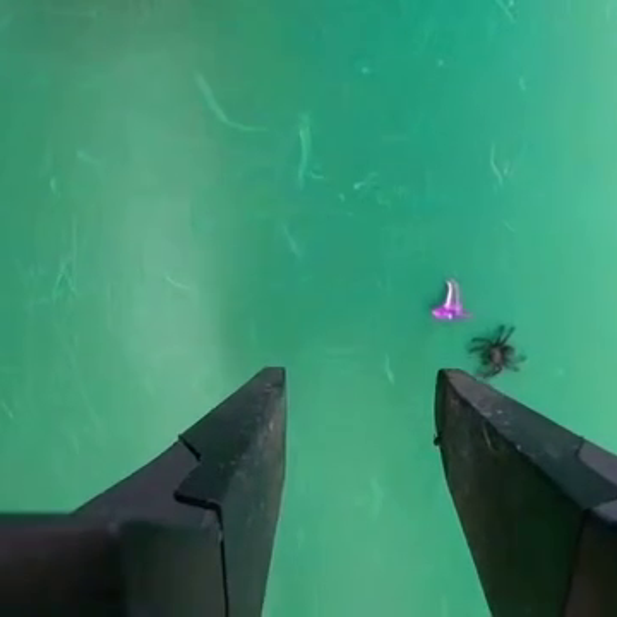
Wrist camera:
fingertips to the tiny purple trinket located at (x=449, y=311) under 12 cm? No
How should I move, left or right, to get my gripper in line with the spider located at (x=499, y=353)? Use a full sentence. To bring the tool in line with the spider located at (x=499, y=353), nudge it right.
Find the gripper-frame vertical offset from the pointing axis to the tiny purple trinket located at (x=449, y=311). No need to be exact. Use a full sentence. The up/down offset of the tiny purple trinket located at (x=449, y=311) from the tool axis, in the gripper's frame, is 6 cm down.
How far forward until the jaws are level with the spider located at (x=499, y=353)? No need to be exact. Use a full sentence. For the fingertips to be even with the spider located at (x=499, y=353), the arm must advance 20 cm.
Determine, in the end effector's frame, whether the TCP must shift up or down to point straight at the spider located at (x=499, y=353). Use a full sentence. In gripper coordinates, pointing straight at the spider located at (x=499, y=353) requires the gripper to move down.
